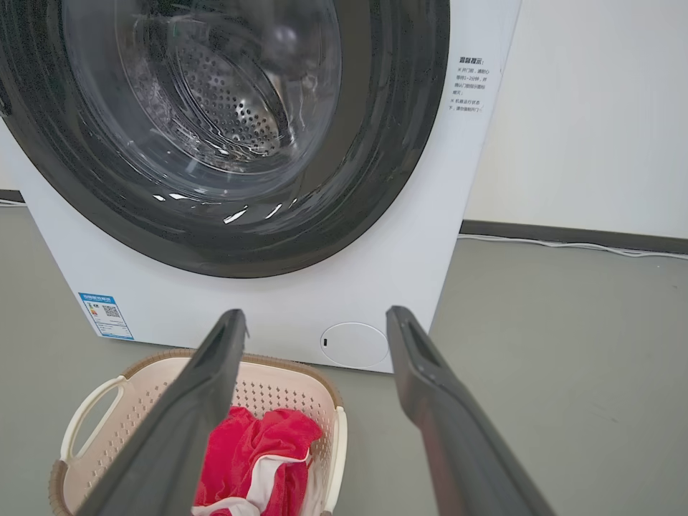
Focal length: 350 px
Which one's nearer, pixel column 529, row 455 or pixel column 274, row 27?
pixel column 274, row 27

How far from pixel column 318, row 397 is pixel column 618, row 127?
around 1086 mm

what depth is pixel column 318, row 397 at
around 467 mm

